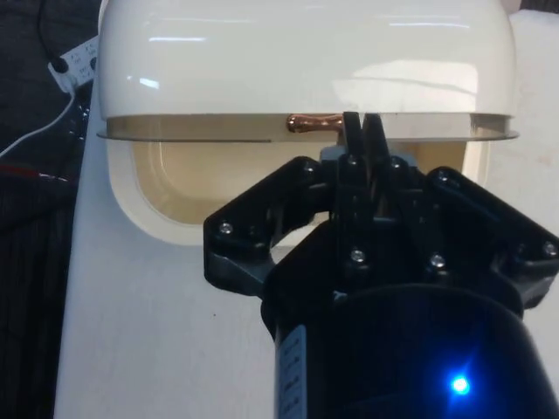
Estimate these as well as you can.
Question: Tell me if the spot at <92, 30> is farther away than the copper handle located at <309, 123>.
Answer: yes

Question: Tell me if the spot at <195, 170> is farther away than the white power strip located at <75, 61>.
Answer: no

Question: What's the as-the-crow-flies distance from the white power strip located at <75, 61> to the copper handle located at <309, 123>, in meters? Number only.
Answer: 1.170

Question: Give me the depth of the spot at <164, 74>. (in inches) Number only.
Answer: 13.9

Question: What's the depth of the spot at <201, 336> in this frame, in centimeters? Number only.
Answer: 67.9

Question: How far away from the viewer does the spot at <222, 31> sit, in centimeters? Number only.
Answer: 35.3

